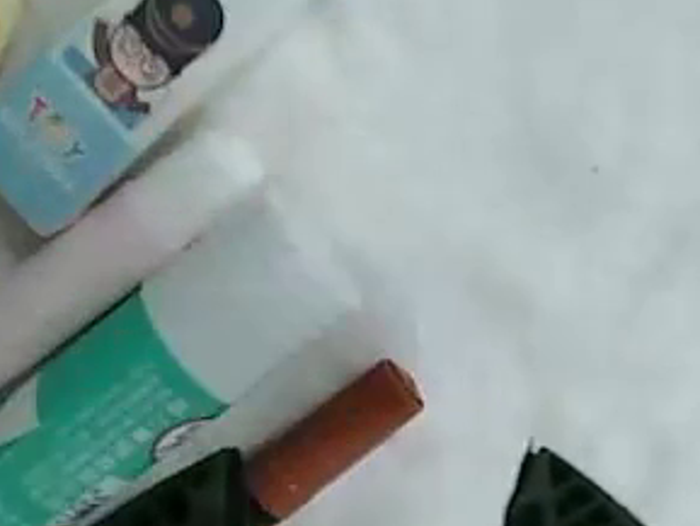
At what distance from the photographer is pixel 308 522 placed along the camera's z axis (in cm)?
16.9

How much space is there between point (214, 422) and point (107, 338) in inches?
0.99

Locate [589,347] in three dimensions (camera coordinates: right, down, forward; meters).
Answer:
(0.035, 0.013, 0.162)

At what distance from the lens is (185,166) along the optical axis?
0.512ft

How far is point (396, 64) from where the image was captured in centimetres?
15.7

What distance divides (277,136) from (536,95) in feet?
0.123

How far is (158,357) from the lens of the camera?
0.487 feet

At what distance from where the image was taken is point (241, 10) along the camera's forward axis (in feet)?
0.485

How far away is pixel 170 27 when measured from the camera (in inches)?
5.80

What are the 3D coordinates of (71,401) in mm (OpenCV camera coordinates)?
(-39, 19, 150)

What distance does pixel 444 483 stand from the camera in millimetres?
167

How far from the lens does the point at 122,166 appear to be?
0.501 ft

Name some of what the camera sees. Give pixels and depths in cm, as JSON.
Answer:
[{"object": "brown pen", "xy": [335, 432], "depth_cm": 15.7}, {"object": "green tube", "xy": [78, 437], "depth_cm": 15.0}, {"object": "eraser", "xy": [178, 15], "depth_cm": 14.7}]

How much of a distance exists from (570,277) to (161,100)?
0.064 meters

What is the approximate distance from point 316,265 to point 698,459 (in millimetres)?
65
